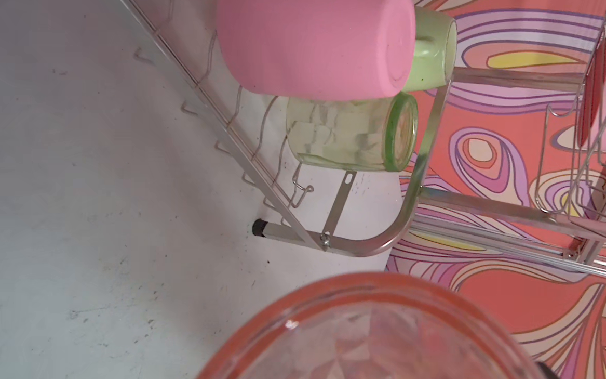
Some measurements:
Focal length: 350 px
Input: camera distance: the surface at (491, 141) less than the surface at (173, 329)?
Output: No
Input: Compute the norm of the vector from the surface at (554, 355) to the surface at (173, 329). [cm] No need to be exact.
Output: They're about 72 centimeters apart.
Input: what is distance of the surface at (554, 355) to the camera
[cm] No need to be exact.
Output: 62 centimeters or so.
